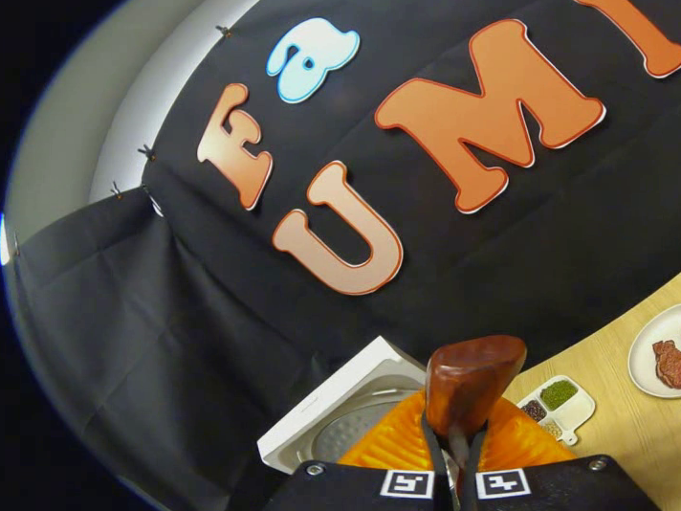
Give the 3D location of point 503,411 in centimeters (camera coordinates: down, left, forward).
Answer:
(7.5, -6.0, 9.9)

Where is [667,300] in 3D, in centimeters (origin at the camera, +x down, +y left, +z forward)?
(11.3, -61.5, 33.8)

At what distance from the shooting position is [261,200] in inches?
32.28

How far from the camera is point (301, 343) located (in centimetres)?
98.1

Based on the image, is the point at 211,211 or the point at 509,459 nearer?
the point at 509,459

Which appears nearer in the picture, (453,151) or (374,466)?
(374,466)

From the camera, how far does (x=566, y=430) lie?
34.7cm

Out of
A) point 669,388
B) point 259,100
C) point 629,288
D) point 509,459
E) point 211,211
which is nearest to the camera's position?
point 509,459

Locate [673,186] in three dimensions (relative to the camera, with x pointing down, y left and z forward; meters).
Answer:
(-0.175, -0.669, 0.339)

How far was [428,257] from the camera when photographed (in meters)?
0.672

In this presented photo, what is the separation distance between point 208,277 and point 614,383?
1.153 meters

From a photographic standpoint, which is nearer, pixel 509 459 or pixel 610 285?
pixel 509 459

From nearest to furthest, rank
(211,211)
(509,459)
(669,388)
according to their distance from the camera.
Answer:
(509,459)
(669,388)
(211,211)

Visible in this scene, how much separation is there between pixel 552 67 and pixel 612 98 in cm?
14.2

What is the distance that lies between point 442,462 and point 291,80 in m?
0.802

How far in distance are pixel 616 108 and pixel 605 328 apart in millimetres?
545

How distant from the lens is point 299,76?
24.52 inches

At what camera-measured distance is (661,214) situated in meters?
0.377

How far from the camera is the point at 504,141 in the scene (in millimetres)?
483

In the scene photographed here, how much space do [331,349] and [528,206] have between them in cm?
73.0

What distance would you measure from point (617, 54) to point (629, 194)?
35.4 cm

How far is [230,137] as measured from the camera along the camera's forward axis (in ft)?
2.592

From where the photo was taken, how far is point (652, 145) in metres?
0.337
